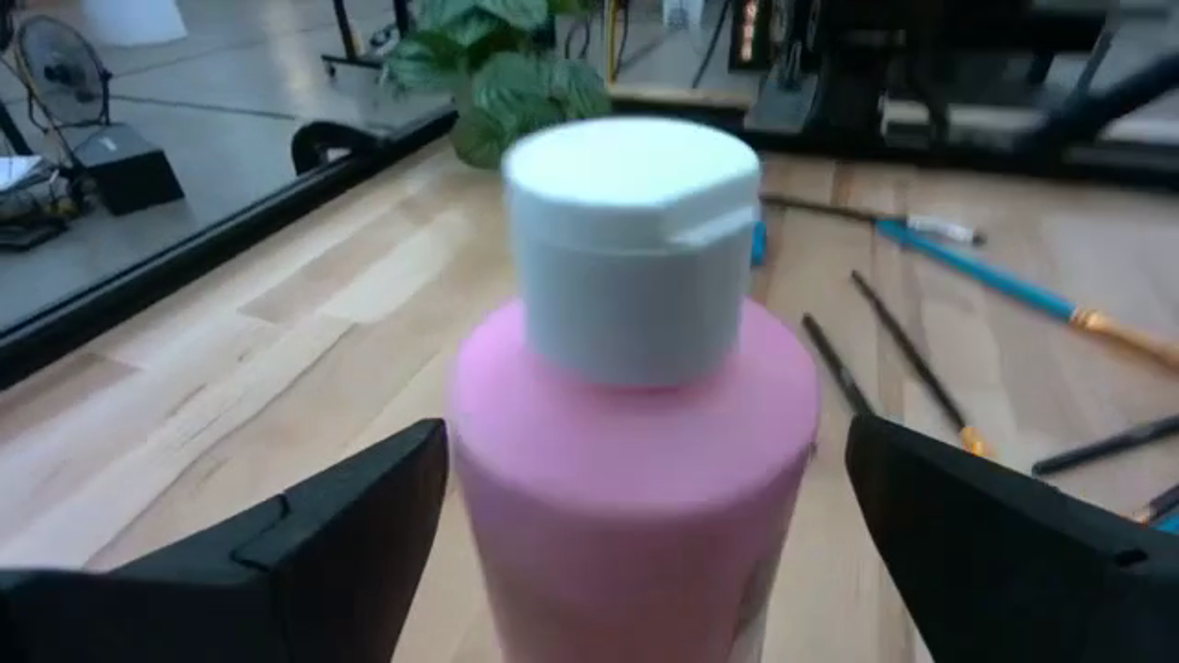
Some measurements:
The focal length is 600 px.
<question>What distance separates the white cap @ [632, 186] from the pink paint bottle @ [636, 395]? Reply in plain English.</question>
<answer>The actual distance between the white cap @ [632, 186] and the pink paint bottle @ [636, 395] is close to 23 millimetres.</answer>
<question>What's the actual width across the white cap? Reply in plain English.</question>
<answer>The breadth of the white cap is about 25 millimetres.</answer>
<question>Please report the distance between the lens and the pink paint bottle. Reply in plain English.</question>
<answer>The camera is separated from the pink paint bottle by 67 millimetres.</answer>
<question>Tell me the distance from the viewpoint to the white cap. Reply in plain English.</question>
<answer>The camera sees the white cap at a depth of 57 millimetres.</answer>
